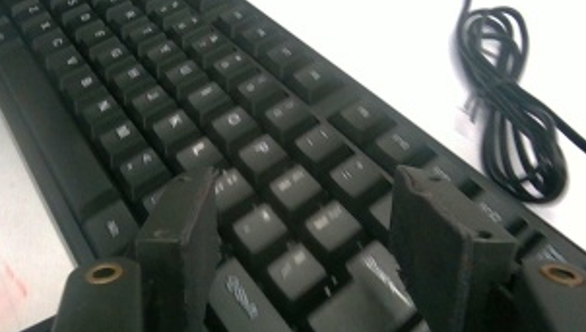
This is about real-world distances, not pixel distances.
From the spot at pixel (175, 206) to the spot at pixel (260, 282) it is 0.06 m.
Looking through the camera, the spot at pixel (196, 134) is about 0.16 m away.
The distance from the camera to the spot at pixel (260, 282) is 0.13 m.
